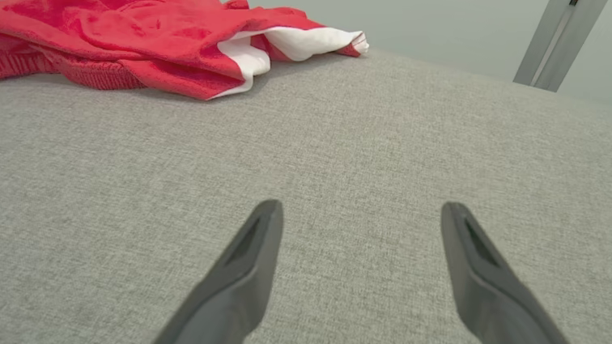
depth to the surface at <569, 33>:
23.2in
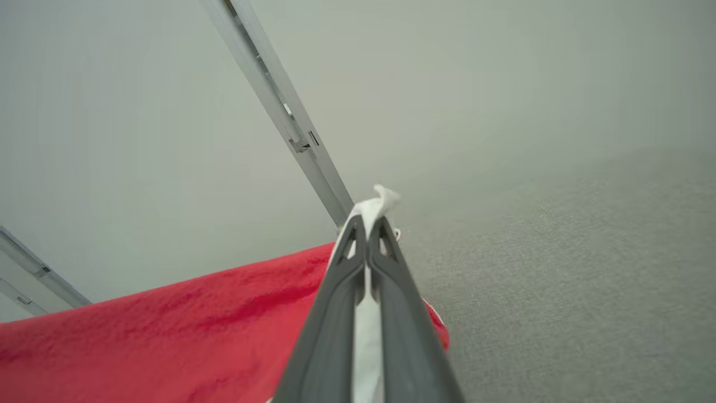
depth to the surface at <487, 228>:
13.0in
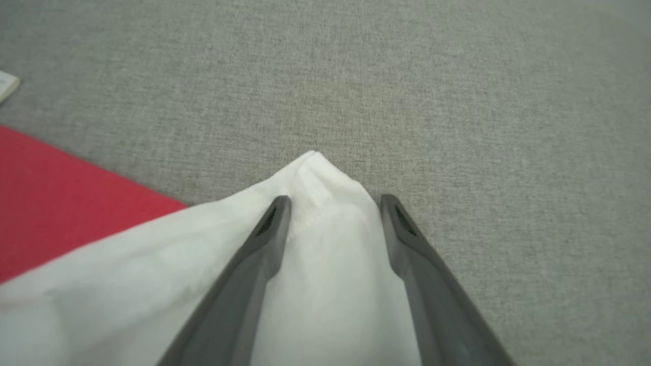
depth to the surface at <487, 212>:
4.3in
